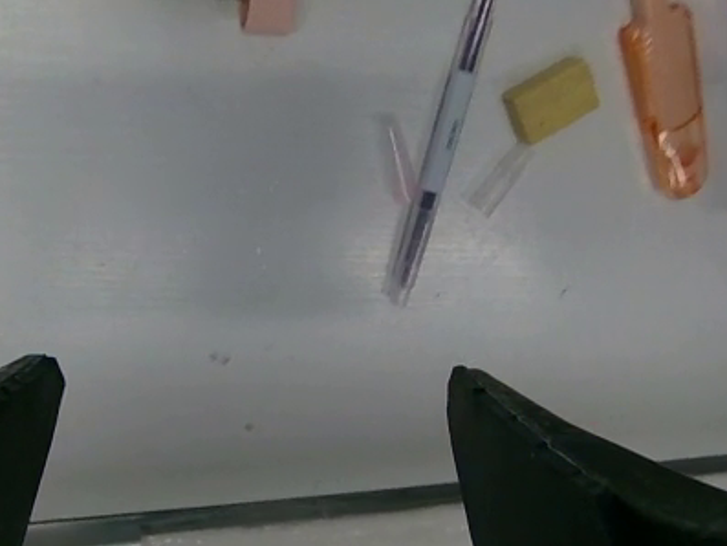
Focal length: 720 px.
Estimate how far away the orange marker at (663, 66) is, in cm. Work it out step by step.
Real size ~ 2.9 cm
Opposite edges: (626, 72), (699, 61)
Apparent size = sqrt((699 - 626)**2 + (72 - 61)**2) = 74 px
Distance from the camera = focal length * real size / apparent size = 720 * 2.9 / 74 = 28.2 cm
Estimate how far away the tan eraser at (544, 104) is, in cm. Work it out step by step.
Real size ~ 3.5 cm
Opposite edges: (511, 123), (591, 78)
Apparent size = sqrt((591 - 511)**2 + (123 - 78)**2) = 92 px
Distance from the camera = focal length * real size / apparent size = 720 * 3.5 / 92 = 27.4 cm
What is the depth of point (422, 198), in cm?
30.1
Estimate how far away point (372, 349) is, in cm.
33.1
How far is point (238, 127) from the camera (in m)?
0.275
